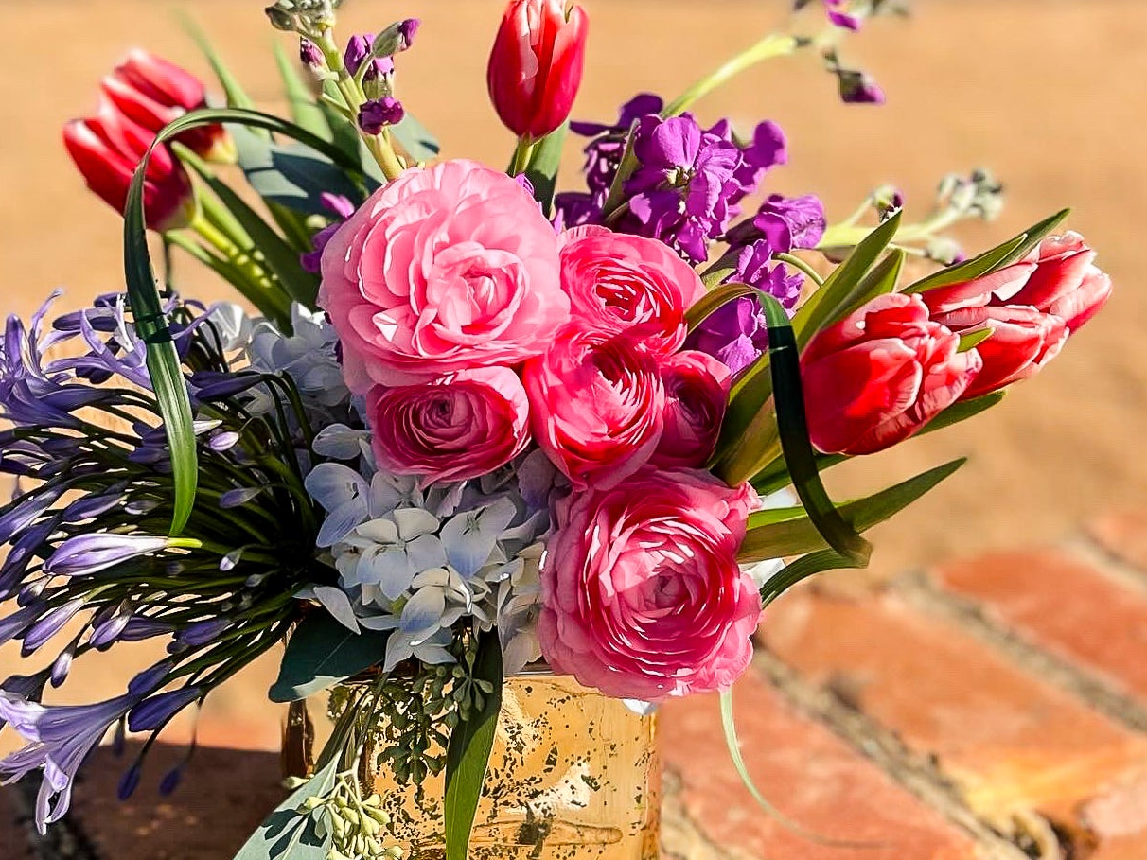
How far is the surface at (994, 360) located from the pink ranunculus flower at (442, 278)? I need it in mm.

Looks like 162 mm.

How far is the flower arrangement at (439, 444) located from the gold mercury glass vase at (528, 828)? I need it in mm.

Looks like 145 mm.

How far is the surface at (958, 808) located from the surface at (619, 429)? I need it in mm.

Looks like 333 mm.

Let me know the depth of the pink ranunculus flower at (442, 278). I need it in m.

Close to 0.761 m.

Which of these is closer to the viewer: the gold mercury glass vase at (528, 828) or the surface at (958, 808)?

The gold mercury glass vase at (528, 828) is nearer the lens.

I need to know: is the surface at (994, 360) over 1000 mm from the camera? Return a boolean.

false

